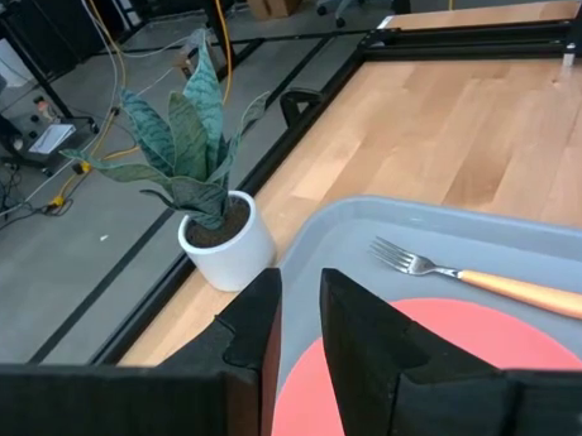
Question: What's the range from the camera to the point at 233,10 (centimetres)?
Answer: 425.5 cm.

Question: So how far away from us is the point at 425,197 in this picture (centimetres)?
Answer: 49.4 cm.

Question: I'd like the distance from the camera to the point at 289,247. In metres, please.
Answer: 0.460 m.

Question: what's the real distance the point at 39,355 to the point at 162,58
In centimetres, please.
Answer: 290.6 cm.

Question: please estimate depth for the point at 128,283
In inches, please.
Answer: 70.3 in.

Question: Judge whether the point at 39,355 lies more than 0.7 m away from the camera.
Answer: Yes.

